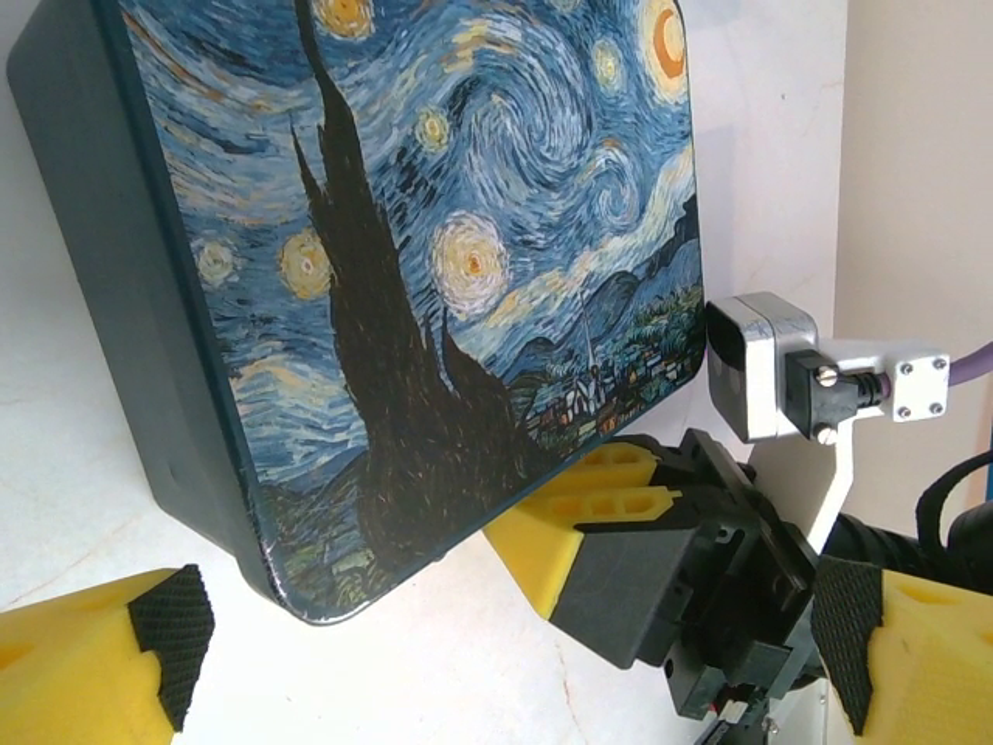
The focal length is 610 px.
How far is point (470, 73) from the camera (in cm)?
13.1
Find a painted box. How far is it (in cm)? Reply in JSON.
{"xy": [384, 239], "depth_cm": 11.8}
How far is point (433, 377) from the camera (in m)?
0.130
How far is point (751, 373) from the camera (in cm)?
18.8
